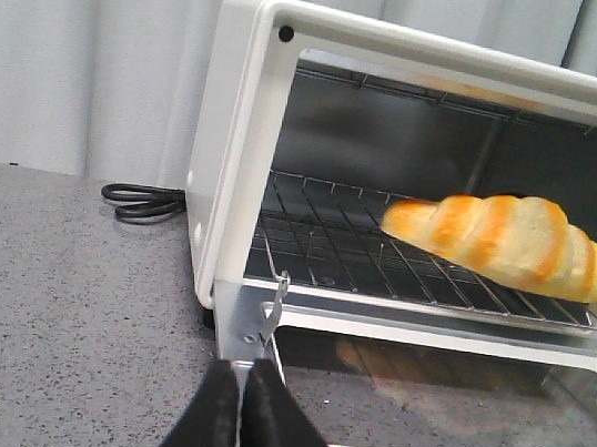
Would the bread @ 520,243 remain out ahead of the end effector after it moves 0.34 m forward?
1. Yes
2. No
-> 2
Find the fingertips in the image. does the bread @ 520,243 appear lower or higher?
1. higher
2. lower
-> 1
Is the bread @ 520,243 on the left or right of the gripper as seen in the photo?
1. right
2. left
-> 1
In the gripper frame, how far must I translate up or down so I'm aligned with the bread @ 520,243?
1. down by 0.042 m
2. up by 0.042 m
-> 1
